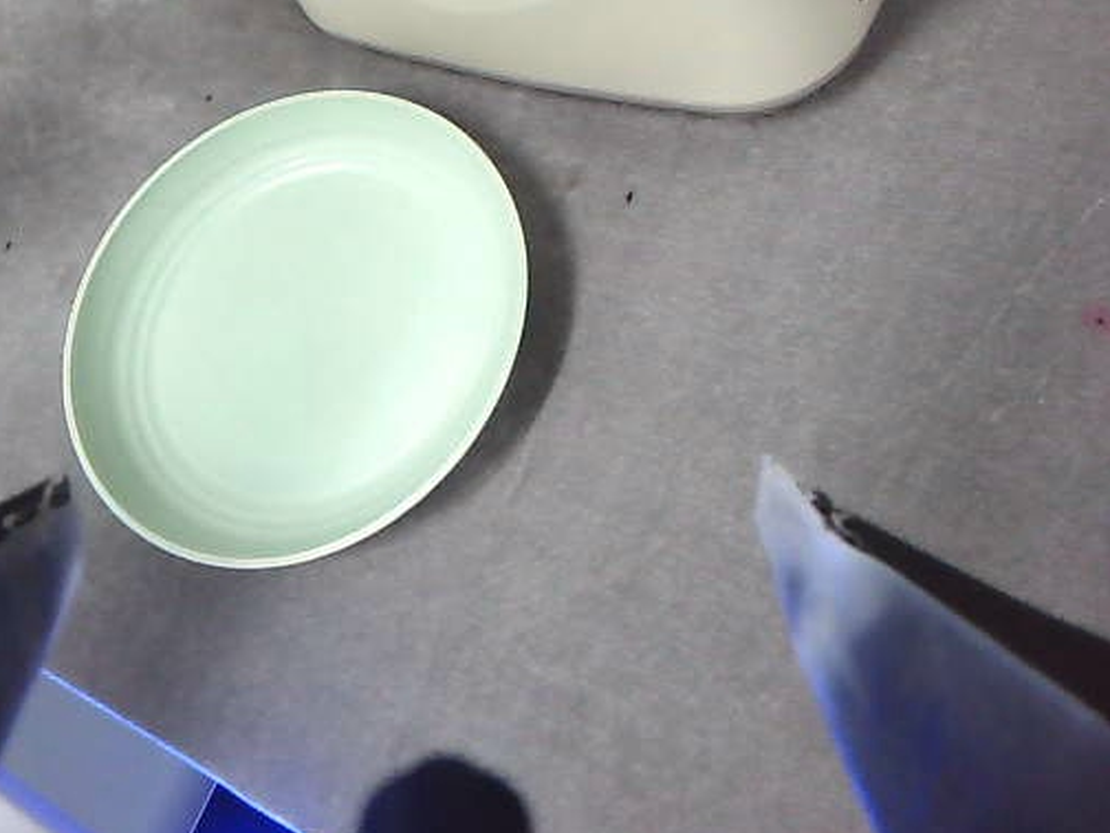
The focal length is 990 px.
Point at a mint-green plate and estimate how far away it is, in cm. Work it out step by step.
Pixel: (298, 327)
Endpoints: (113, 512), (479, 146)
Size in the image = √((479 − 113)² + (512 − 146)²) = 518 px
True size ≈ 20.0 cm
Distance = focal length × true size / size in the image = 990 × 20.0 / 518 = 38.2 cm
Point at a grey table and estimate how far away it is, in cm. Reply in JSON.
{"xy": [809, 360], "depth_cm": 34.1}
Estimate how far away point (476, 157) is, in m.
0.388
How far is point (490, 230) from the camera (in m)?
0.383
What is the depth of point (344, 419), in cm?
38.5
